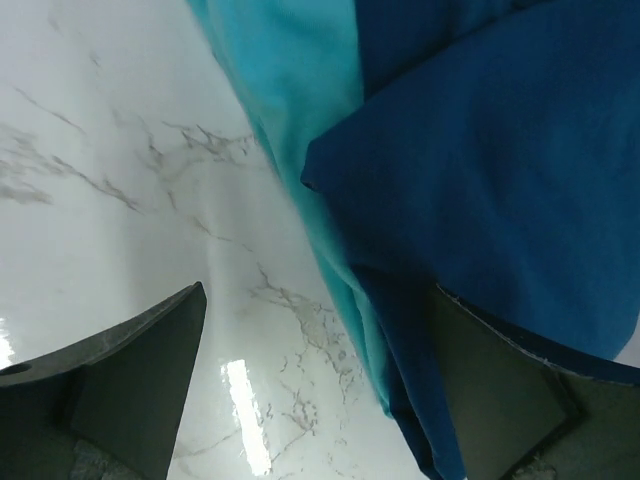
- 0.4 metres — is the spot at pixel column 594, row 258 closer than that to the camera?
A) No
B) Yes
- B)
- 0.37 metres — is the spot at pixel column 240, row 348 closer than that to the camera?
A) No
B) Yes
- B)
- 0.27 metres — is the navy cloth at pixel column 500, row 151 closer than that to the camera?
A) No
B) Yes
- B)
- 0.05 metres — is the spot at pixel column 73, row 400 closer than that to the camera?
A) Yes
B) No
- B)
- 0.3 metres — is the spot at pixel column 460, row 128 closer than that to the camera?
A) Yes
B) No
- A)
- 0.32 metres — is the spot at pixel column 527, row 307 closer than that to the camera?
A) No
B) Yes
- B)
